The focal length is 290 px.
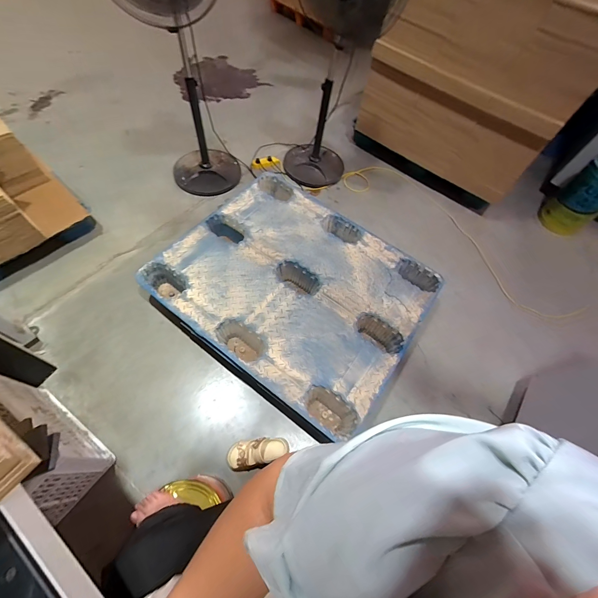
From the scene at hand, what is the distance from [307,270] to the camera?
1428 mm

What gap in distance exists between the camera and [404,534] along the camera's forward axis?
5.76 inches

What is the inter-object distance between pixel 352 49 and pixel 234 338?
1467 mm

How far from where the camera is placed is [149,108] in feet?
6.62

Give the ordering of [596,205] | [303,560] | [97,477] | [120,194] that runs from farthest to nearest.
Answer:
[120,194]
[596,205]
[97,477]
[303,560]

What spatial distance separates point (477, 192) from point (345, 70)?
922 mm

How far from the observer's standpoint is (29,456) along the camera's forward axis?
352 mm

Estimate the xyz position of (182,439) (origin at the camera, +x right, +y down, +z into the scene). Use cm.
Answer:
(-47.9, 57.6, 120.8)

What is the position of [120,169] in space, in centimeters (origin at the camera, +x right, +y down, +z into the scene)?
(-109.4, -79.3, 180.5)

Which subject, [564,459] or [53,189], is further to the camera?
[53,189]

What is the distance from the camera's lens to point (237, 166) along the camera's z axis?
1.85 metres

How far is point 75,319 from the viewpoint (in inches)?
53.04

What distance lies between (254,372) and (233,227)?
2.545 feet

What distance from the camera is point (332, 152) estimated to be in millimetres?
2199

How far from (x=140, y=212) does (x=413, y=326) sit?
1549 mm

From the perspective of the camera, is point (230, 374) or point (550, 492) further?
point (230, 374)

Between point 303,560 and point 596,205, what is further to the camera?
point 596,205

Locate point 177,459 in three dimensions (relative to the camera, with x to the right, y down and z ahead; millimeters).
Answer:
(-483, 641, 1174)

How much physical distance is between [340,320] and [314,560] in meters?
1.14

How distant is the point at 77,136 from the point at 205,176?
2.865 feet

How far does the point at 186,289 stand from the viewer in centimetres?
130.7

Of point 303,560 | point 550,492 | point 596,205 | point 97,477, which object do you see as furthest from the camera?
point 596,205

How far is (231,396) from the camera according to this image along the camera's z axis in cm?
128.6
